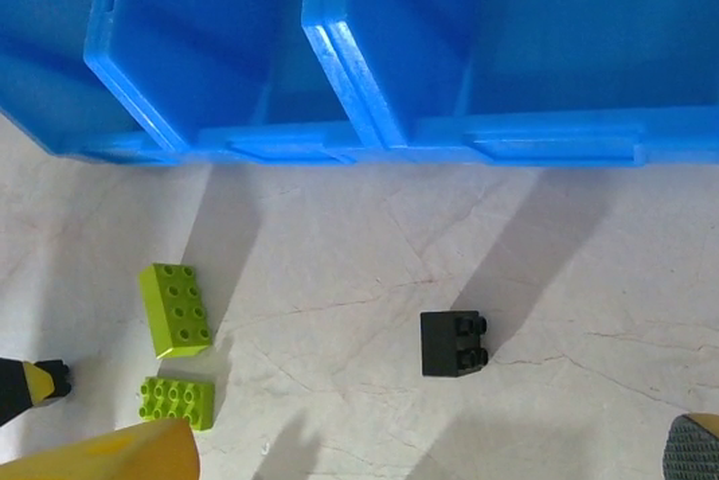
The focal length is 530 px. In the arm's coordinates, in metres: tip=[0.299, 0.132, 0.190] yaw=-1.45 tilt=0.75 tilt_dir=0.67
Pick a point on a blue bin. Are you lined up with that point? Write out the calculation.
Blue bin: at (532, 43)
Where the gripper would land, going straight down: (596, 373)
Gap right in the image ~ -0.021 m
Gap up in the image ~ 0.171 m
Image right, in the arm's axes = (cos(yaw), sin(yaw)) = (cos(-1.45), sin(-1.45)) = (0.121, -0.993)
Image up, in the arm's axes = (-sin(yaw), cos(yaw)) = (0.993, 0.121)
Move = gap right * image right + gap up * image up = -0.021 * (0.121, -0.993) + 0.171 * (0.993, 0.121) = (0.167, 0.042) m
Goal = tip + move = (0.299, 0.132) + (0.167, 0.042) = (0.466, 0.174) m
Distance to move = sqrt(0.167**2 + 0.042**2) = 0.172 m
Lined up (within 0.02 m)? 0.172 >= 0.02, so no
